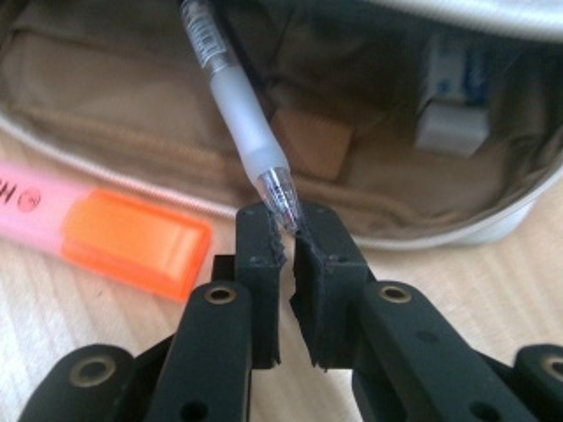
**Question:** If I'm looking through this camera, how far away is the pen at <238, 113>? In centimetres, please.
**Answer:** around 9.8 centimetres

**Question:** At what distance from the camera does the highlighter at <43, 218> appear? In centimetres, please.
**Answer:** around 11.0 centimetres

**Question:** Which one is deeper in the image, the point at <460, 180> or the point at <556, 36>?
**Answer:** the point at <460, 180>

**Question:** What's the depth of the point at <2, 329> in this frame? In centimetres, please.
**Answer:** around 11.0 centimetres

